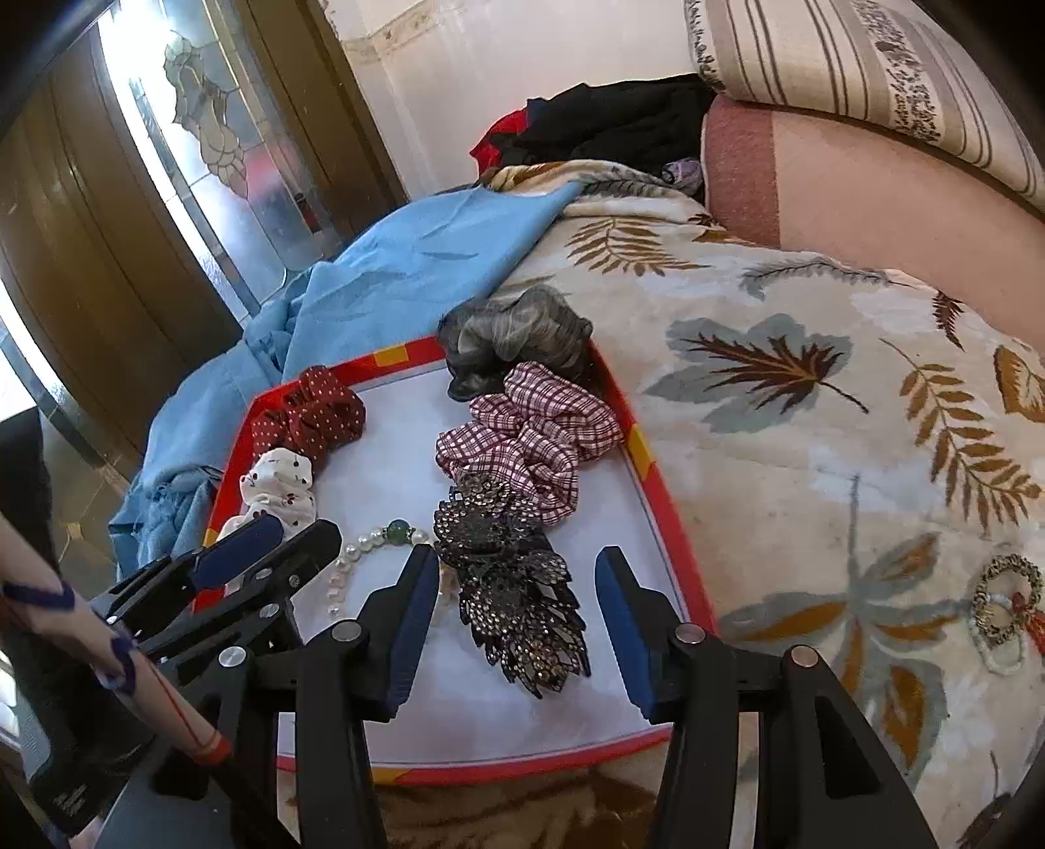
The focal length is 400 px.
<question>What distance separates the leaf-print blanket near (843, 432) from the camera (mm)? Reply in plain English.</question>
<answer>In camera coordinates, the leaf-print blanket near (843, 432) has a depth of 178 mm.</answer>
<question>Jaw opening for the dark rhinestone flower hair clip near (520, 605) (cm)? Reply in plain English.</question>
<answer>The width of the dark rhinestone flower hair clip near (520, 605) is 3.9 cm.</answer>
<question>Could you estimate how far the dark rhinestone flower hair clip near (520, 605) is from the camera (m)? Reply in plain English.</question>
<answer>From the viewpoint of this photo, the dark rhinestone flower hair clip near (520, 605) is 0.130 m away.</answer>
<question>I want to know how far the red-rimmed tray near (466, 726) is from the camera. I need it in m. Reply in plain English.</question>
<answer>The camera sees the red-rimmed tray near (466, 726) at a depth of 0.140 m.</answer>
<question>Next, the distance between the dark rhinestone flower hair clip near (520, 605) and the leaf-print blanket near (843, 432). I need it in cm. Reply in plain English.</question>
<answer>The straight-line distance between the dark rhinestone flower hair clip near (520, 605) and the leaf-print blanket near (843, 432) is 20.8 cm.</answer>
